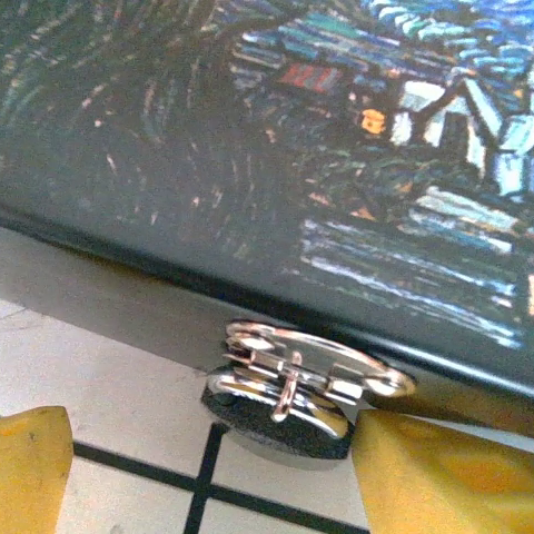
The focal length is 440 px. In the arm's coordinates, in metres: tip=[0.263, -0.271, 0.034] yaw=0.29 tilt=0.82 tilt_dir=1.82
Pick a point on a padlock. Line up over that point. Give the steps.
Padlock: at (288, 403)
Spot straight below the gripper: (206, 430)
Error right in the image ≈ 0.012 m
Error up in the image ≈ 0.004 m
Image right, in the arm's axes = (cos(yaw), sin(yaw)) = (cos(0.29), sin(0.29)) = (0.958, 0.286)
Image up, in the arm's axes = (-sin(yaw), cos(yaw)) = (-0.286, 0.958)
Move = error right × image right + error up × image up = 0.012 × (0.958, 0.286) + 0.004 × (-0.286, 0.958) = (0.010, 0.007) m
Target = tip + move = (0.263, -0.271) + (0.010, 0.007) = (0.273, -0.264) m
Length of the move = √(0.010² + 0.007²) = 0.012 m
Lined up before moving (within 0.02 m)? 0.012 < 0.02, so yes
